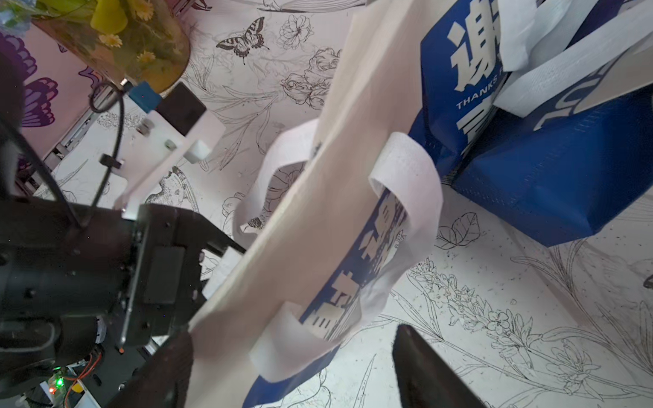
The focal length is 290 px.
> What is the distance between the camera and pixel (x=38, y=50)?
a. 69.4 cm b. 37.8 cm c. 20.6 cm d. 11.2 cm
b.
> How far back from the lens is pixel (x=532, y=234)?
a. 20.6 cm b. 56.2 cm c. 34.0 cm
c.
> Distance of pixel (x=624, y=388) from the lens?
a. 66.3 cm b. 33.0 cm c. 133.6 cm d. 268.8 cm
b.
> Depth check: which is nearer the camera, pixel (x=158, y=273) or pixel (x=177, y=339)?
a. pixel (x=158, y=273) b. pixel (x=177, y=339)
b.
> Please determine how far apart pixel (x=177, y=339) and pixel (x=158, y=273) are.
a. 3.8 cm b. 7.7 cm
b.
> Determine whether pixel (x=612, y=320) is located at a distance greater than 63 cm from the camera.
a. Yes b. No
b.
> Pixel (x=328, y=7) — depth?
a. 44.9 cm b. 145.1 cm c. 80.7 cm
a.
